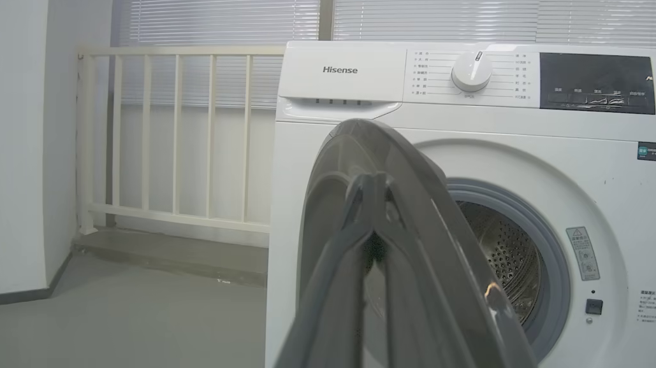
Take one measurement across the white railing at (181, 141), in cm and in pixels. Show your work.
Actual size ≈ 83.6 cm
Edges: (181, 47), (181, 223)
Apparent size = 223 − 47 = 176 px
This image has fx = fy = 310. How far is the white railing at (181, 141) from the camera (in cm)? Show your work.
Distance = focal length × actual size / apparent size = 310 × 83.6 / 176 = 147.2 cm
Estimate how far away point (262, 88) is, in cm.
142.8
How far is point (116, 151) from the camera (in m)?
1.527
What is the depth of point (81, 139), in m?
1.472
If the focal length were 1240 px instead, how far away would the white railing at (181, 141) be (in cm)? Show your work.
Distance = focal length × actual size / apparent size = 1240 × 83.6 / 176 = 589.0 cm
